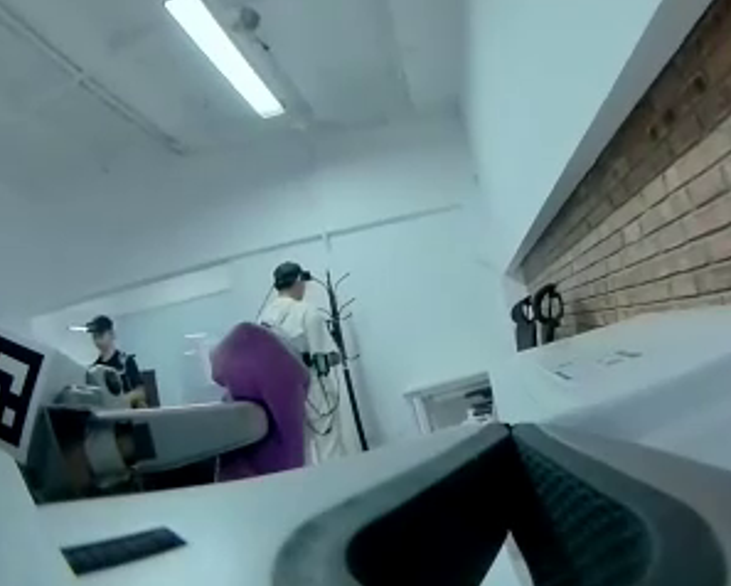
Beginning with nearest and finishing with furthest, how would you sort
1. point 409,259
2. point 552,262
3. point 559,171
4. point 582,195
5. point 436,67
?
point 559,171, point 582,195, point 552,262, point 436,67, point 409,259

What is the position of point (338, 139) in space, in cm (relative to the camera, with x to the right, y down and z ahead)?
(-30.6, -141.5, 341.0)

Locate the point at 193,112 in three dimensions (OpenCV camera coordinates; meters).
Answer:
(-1.563, -1.471, 3.082)

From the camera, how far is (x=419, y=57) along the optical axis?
2.48 m

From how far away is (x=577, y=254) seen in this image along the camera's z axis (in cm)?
133.8

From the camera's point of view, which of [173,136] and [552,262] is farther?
[173,136]

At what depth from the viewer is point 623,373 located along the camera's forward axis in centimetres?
20.6

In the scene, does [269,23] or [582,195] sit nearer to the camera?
[582,195]

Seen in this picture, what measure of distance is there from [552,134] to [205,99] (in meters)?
2.99

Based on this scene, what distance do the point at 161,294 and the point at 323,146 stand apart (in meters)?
2.17

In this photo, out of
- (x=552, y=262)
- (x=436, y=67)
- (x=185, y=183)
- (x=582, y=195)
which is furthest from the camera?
(x=185, y=183)

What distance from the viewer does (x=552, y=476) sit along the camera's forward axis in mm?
81

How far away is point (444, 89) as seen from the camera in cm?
285.7

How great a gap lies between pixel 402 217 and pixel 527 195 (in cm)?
182.5

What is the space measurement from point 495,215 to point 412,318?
1135 millimetres

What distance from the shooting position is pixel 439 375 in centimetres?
301.6

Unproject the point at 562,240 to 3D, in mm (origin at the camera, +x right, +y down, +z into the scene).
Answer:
(878, -233, 1505)

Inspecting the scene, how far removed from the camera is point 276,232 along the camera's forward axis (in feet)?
11.50

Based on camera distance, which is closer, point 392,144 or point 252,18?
point 252,18

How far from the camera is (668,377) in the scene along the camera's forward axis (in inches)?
6.50

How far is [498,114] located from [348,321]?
84.23 inches

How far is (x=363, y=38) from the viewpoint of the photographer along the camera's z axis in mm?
2310

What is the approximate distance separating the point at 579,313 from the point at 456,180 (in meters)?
1.91
